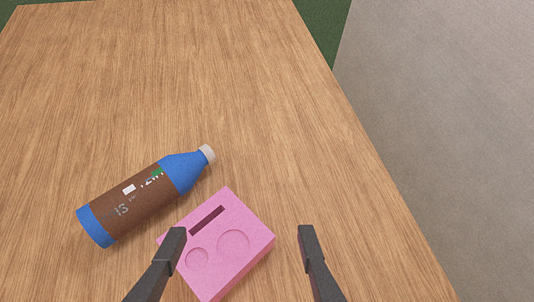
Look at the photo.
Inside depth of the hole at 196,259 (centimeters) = 0.4
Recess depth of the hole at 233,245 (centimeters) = 0.3
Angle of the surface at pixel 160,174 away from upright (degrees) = 78
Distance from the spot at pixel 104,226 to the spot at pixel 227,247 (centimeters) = 14.4
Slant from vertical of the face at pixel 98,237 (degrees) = 31
